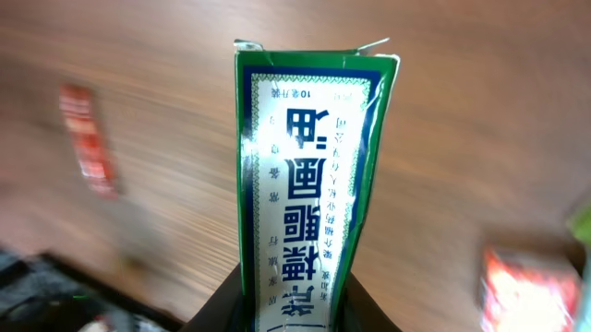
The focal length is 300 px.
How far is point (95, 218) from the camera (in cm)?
46.8
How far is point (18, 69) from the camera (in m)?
0.415
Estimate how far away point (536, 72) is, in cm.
20.1
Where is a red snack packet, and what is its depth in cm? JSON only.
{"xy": [75, 95], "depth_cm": 38.7}
